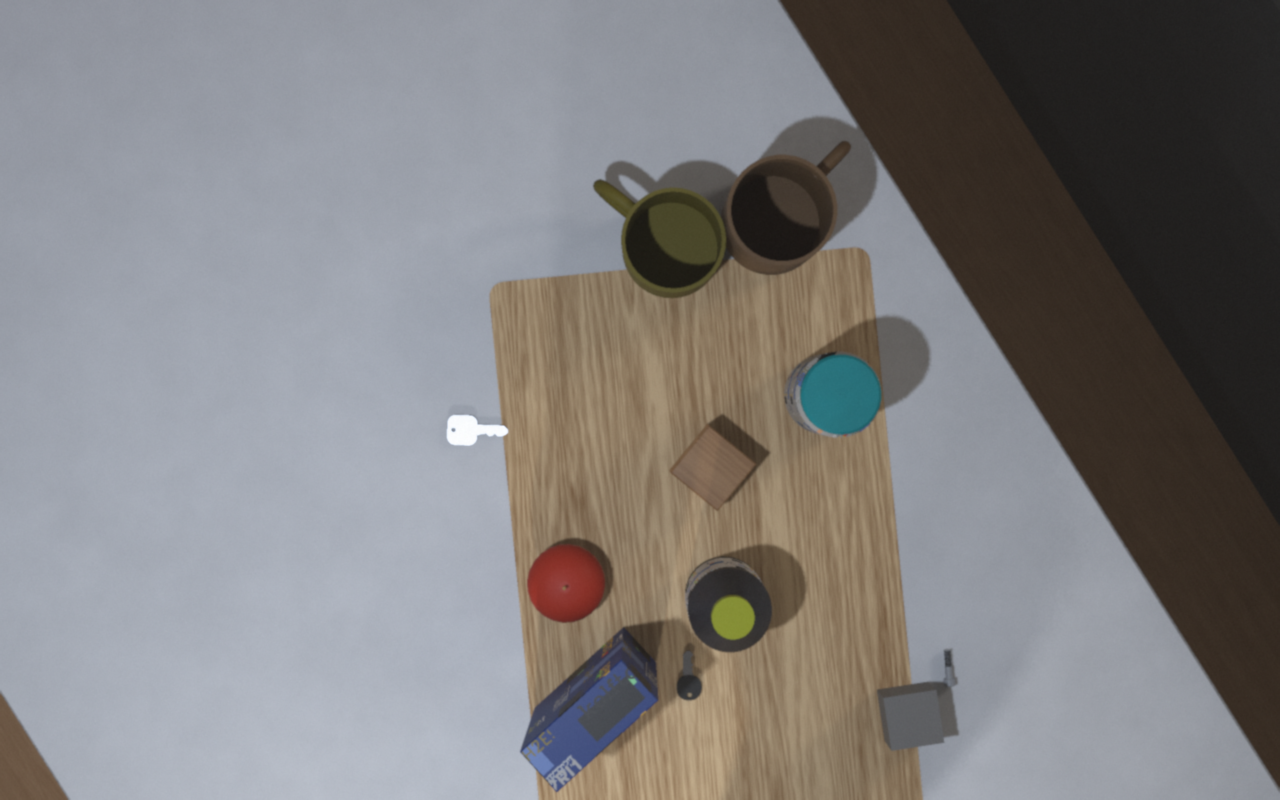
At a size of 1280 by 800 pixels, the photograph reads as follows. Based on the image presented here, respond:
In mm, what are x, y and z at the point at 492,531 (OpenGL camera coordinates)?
(-115, -103, -1459)

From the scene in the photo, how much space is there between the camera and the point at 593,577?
1.41 m

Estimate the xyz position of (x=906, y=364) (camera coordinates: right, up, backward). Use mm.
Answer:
(208, 28, -1458)

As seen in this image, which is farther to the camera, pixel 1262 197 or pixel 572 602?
pixel 1262 197

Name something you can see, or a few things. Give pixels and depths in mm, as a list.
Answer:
- cube (910,716): 1418 mm
- key (470,430): 1455 mm

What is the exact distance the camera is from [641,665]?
135.4 cm

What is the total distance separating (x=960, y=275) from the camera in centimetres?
208.3

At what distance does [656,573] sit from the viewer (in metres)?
1.46

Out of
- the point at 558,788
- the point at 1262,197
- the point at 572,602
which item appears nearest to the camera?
the point at 558,788

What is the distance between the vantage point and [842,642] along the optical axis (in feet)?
4.79

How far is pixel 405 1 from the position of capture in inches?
57.37

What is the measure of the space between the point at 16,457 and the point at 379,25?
1.447 ft

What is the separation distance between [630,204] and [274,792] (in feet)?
1.76

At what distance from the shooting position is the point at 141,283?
4.784ft

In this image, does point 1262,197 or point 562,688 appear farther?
point 1262,197

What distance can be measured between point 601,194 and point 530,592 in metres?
0.31

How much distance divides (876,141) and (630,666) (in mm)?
961

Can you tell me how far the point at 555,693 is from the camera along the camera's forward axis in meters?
1.43
